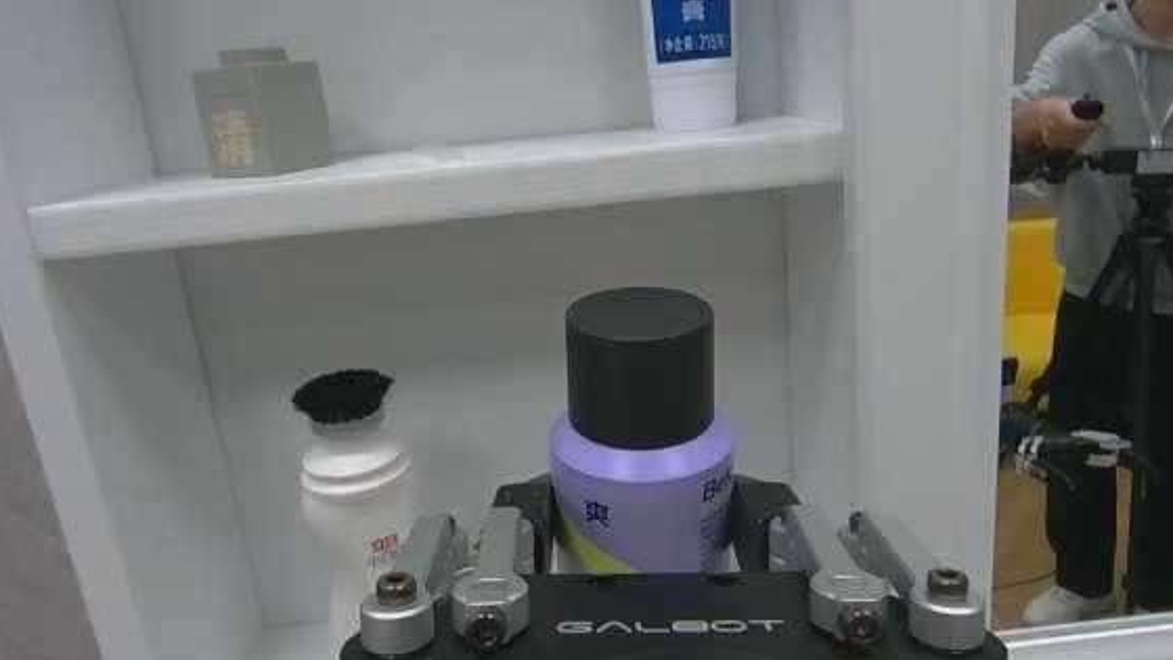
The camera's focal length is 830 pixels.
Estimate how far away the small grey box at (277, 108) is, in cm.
28.3
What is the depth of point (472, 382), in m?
0.372
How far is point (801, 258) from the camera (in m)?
0.334
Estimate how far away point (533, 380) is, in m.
0.372
